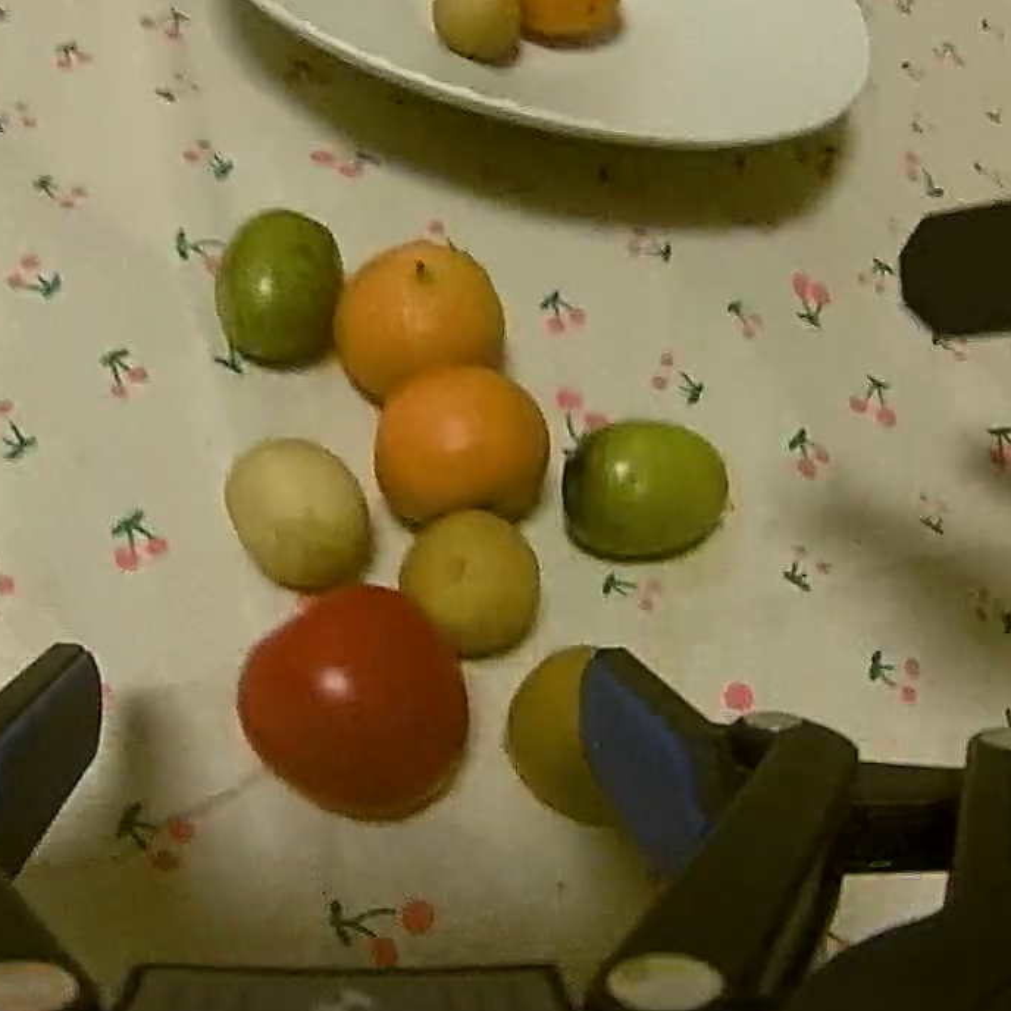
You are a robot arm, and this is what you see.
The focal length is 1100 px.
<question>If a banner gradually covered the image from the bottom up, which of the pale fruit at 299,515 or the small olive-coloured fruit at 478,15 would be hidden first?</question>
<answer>the pale fruit</answer>
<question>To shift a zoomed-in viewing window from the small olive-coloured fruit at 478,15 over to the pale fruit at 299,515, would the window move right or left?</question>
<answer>left</answer>
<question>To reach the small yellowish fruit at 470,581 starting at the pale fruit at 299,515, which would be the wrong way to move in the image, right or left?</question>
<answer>left</answer>
